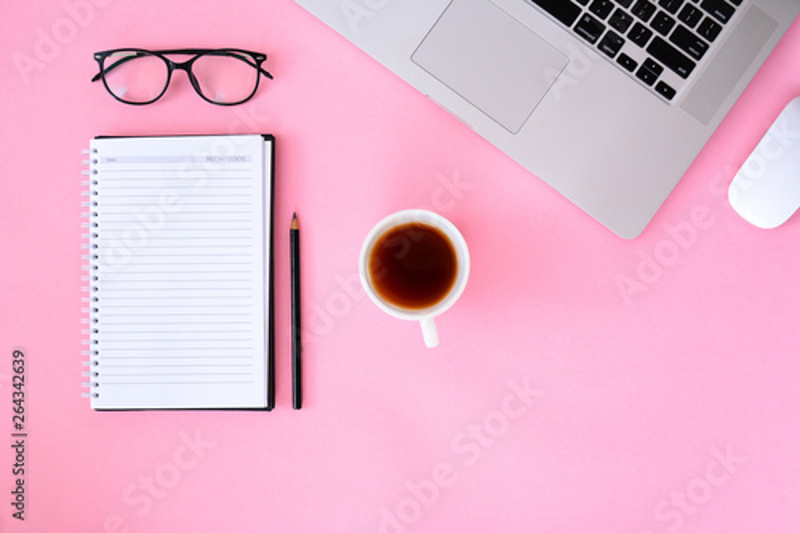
Query: How wide must the gripper open to fit around the spiral notebook at (x=181, y=272)? Measure in inches. Roughly is fine. Number only.
Result: 6
Query: length the eyeglasses please
Measure in inches. Roughly is fine. Number only.
Result: 6
Query: What is the maximum extent of the black pencil at (x=295, y=316)? Measure in inches. Roughly is fine. Number only.
Result: 6
Query: Please tell me the depth of the black pencil at (x=295, y=316) as seen from the camera. Measure in inches. Roughly is fine. Number only.
Result: 25
Query: how wide is the white ceramic mug, more than 1.4 inches?
Result: Yes.
Query: More than 7.6 inches wide: is that true of the coffee cup?
Result: No.
